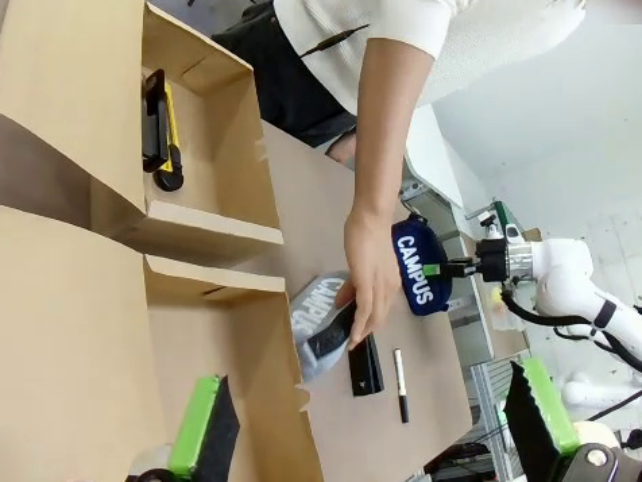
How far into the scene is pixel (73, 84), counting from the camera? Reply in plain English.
Maybe 28.9 centimetres.
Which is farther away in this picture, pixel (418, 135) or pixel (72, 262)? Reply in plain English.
I'd go with pixel (418, 135).
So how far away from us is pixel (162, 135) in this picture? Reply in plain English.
I'd estimate 48.9 centimetres.
